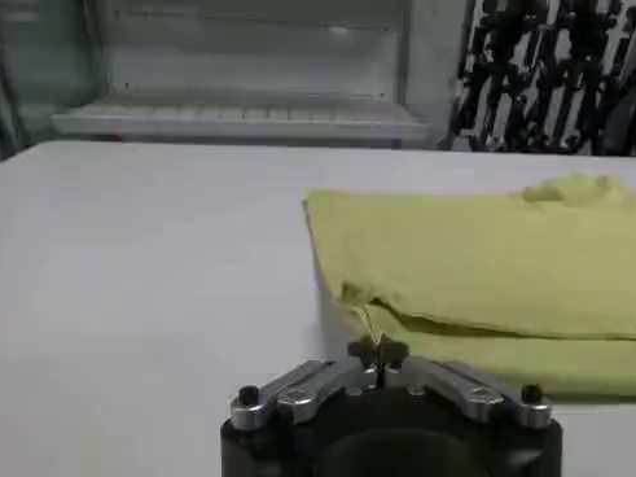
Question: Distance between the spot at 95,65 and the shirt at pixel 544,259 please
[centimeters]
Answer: 136cm

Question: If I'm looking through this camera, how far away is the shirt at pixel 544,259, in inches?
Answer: 14in

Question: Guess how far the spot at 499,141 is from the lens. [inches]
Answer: 47in

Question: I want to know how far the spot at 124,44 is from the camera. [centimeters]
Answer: 130cm

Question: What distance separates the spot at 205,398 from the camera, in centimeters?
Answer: 22cm

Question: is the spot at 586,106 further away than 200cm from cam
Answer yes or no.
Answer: no

